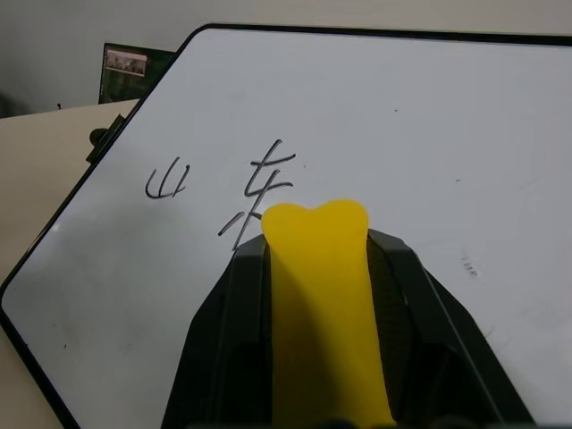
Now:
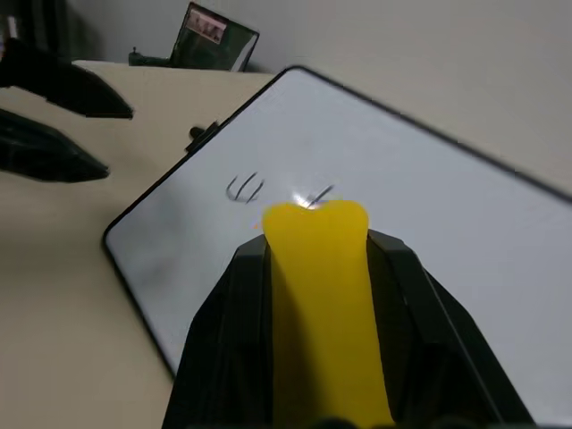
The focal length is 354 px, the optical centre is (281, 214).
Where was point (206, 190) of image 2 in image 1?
[121, 197]
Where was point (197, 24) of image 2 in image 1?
[117, 63]
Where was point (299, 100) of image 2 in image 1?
[219, 57]
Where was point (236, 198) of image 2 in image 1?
[159, 195]
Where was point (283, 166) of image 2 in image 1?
[214, 136]
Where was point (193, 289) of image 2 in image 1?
[119, 336]
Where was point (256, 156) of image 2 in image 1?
[178, 136]
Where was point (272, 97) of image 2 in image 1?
[185, 66]
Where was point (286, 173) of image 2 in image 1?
[219, 143]
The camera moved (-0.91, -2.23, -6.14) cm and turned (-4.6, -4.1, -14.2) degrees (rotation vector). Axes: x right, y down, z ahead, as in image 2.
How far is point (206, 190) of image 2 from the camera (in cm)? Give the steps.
Match in image 1: (121, 197)
Lens distortion: small
Without the rotation = (121, 197) rotated by (4.6, 4.1, 14.2) degrees = (161, 134)
Shift in y = 134 - 190 = -56 px
Pixels from centre = 134 - 214 = -80 px
Depth = (focal length * move down - pixels from centre * move ahead) / shift = (354 * (-2.23) - (-80) * (-6.14)) / (-56) = (-789.42 - 491.2) / (-56) = -1280.62 / (-56) = 22.9 cm
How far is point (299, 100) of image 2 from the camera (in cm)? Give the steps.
Match in image 1: (219, 57)
Lens distortion: small
Without the rotation = (219, 57) rotated by (4.6, 4.1, 14.2) degrees = (288, 15)
Shift in y = 15 - 100 = -85 px
Pixels from centre = 15 - 214 = -199 px
Depth = (focal length * move down - pixels from centre * move ahead) / shift = (354 * (-2.23) - (-199) * (-6.14)) / (-85) = (-789.42 - 1221.86) / (-85) = -2011.28 / (-85) = 23.7 cm
